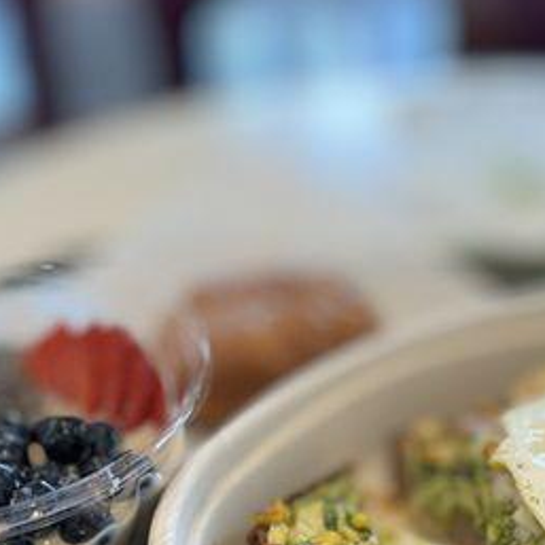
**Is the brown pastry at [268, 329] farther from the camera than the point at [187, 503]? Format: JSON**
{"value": true}

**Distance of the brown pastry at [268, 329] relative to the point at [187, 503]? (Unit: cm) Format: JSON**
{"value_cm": 17.5}

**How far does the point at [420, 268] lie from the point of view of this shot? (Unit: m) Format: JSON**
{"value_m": 0.842}

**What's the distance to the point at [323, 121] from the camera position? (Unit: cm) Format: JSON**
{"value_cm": 103.6}

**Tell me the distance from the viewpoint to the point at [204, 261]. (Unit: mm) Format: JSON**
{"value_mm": 857}

